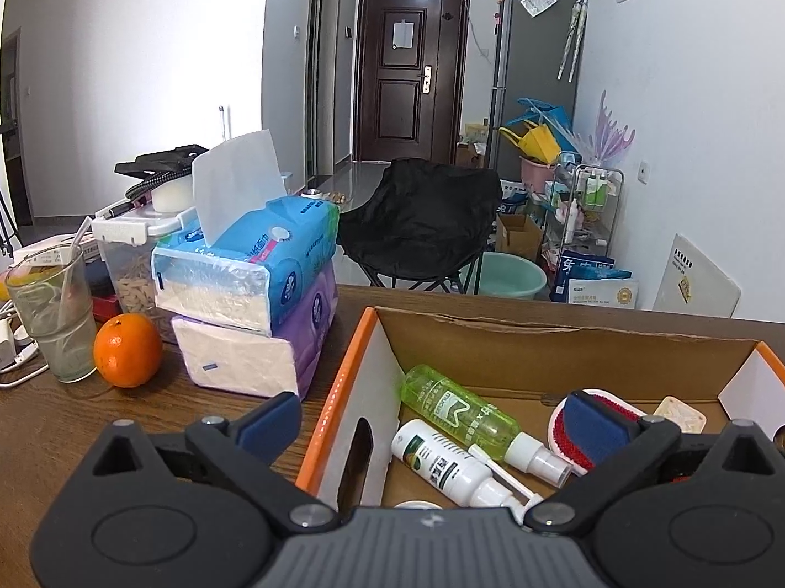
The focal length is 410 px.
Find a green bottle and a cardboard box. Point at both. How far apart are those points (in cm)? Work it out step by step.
Green bottle: at (431, 394), depth ~ 26.8 cm
Cardboard box: at (728, 379), depth ~ 29.2 cm
Offset across the image ~ 26.3 cm
Depth offset = 29.2 - 26.8 = 2.4 cm
Distance = sqrt(offset across the image**2 + depth offset**2) = sqrt(26.3**2 + 2.4**2) = 26.4 cm
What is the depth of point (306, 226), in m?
0.292
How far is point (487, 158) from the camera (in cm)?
290.3
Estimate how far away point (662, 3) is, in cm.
119.7
